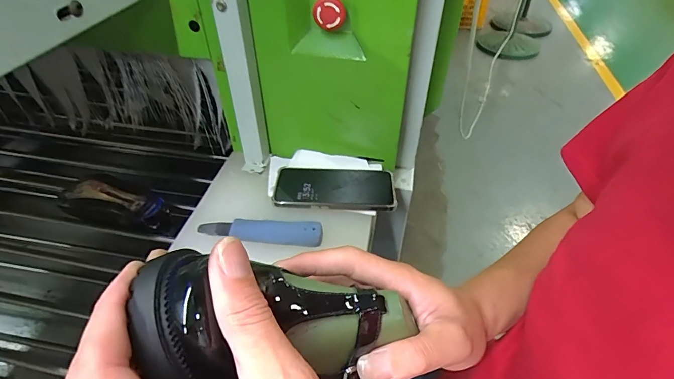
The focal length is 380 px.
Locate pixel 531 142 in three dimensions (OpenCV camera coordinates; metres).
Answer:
(1.148, -0.278, 2.235)

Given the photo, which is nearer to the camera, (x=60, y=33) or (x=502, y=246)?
(x=60, y=33)

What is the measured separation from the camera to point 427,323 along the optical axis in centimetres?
25.7

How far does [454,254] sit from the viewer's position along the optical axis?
1.378 m

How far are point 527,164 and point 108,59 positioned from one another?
2150 millimetres

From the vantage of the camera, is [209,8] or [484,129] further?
[484,129]

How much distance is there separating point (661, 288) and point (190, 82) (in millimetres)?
593

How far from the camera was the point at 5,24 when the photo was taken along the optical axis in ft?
0.917

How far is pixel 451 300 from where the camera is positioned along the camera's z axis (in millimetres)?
269

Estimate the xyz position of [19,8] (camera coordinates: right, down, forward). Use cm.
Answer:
(-24.0, -13.6, 28.6)

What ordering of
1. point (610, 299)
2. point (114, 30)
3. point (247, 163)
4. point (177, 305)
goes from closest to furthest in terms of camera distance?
point (177, 305), point (610, 299), point (114, 30), point (247, 163)

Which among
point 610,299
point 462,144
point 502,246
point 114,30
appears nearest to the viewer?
point 610,299

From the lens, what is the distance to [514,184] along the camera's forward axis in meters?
2.137

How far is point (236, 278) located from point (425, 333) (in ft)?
0.439

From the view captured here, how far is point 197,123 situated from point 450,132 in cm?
173.4

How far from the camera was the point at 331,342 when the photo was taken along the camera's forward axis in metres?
0.219

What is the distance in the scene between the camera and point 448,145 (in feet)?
6.886

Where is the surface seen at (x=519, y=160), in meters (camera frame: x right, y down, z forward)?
(1.048, -0.169, 2.174)

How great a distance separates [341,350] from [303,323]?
1.37 inches

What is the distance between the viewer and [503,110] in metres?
2.241

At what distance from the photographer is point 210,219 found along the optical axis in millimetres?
486

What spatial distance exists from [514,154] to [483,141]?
7.88 inches

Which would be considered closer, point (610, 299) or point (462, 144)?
point (610, 299)
